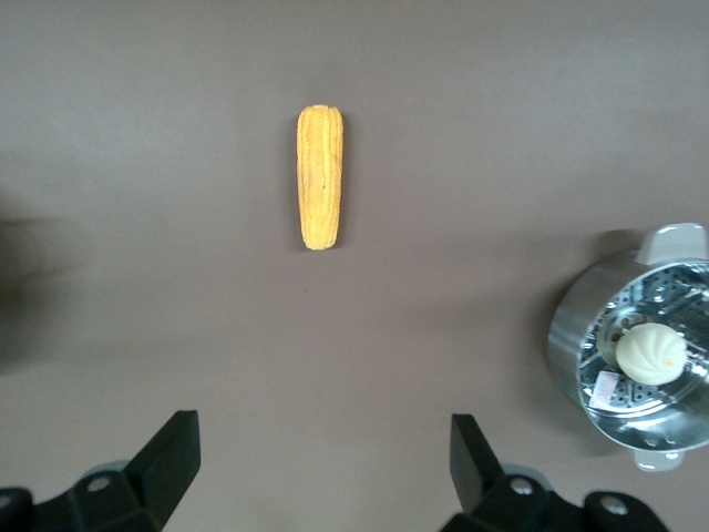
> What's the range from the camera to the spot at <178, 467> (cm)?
Close to 13.4 cm.
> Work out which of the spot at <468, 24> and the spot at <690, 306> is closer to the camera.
That's the spot at <468, 24>.
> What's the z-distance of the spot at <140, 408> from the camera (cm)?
Depth: 55.5 cm.
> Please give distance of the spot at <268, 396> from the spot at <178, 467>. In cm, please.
It comes to 44.2 cm.
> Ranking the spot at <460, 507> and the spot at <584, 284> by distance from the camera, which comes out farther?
The spot at <460, 507>.
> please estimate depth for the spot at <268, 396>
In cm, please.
That's 55.9 cm.
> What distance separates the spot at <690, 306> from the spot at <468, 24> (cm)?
They're about 44.5 cm apart.
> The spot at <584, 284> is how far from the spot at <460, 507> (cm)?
Roughly 35.8 cm in a straight line.
